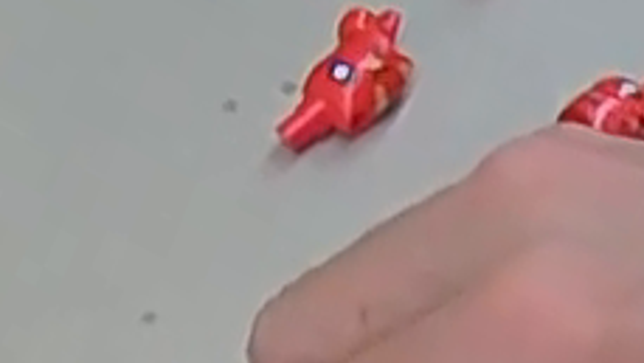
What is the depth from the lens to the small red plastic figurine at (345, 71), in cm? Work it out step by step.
Opposite edges: (386, 8), (298, 153)
True span across the view ~ 3.6 cm
Apparent span = sqrt((386 - 298)**2 + (153 - 8)**2) = 170 px
Focal length ~ 1660 px
Depth = focal length * true span / apparent span = 1660 * 3.6 / 170 = 35.2 cm
